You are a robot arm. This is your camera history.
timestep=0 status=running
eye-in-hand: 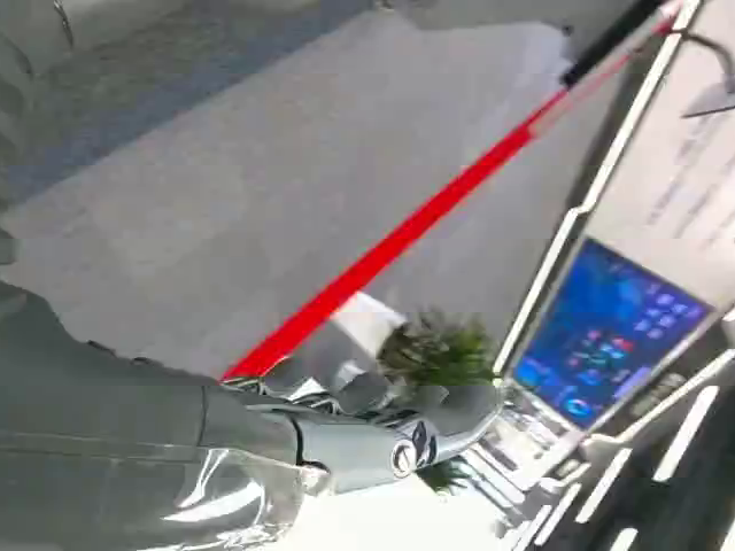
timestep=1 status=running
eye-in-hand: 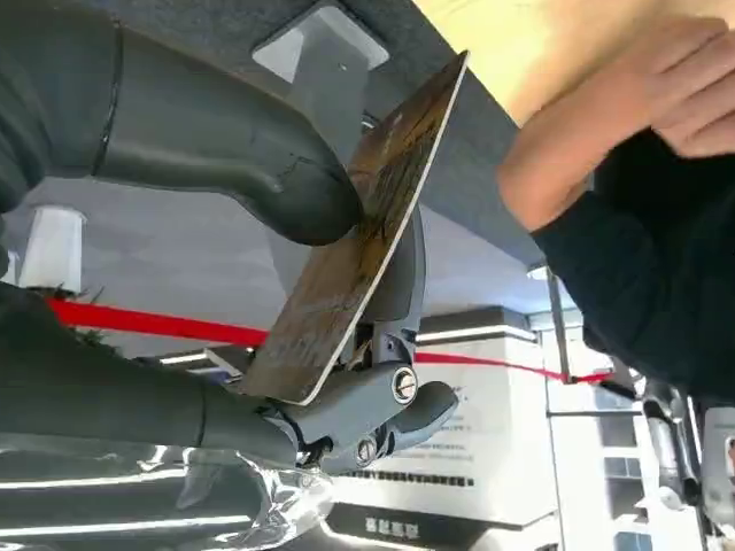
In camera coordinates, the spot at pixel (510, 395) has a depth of 18 feet.
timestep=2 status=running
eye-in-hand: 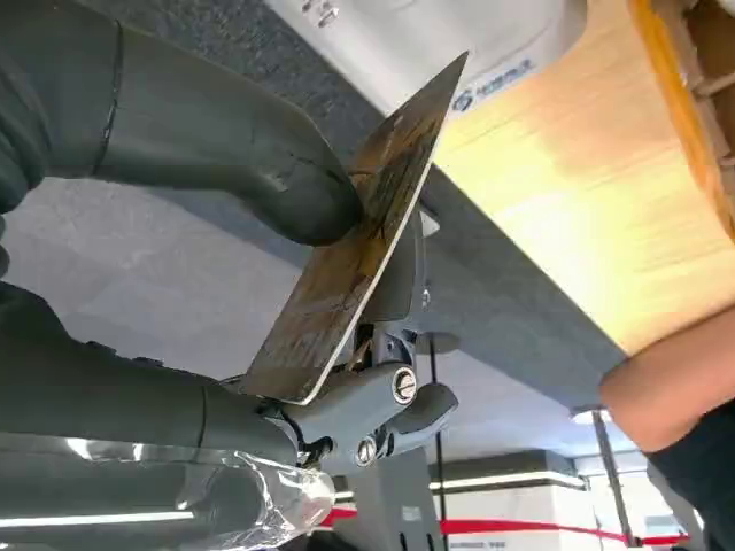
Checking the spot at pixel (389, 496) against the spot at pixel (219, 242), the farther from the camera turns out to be the spot at pixel (219, 242).
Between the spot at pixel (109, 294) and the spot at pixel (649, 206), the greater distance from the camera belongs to the spot at pixel (109, 294).
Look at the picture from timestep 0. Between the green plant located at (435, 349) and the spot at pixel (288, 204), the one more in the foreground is the spot at pixel (288, 204).
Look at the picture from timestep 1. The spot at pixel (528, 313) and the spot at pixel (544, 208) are 19 feet apart.
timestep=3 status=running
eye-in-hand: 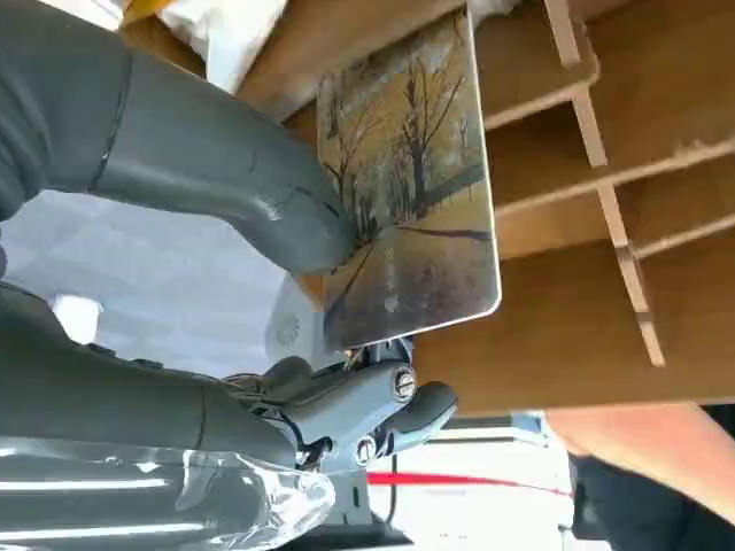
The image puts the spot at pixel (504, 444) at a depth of 18 feet.
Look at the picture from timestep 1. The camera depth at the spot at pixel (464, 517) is 18 feet.
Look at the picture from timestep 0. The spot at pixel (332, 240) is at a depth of 9 feet.
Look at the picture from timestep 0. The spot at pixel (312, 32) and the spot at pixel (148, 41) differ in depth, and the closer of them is the spot at pixel (148, 41).
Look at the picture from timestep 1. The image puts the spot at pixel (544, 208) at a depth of 2 feet.
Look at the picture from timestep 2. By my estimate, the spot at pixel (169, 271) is 6 feet from the camera.
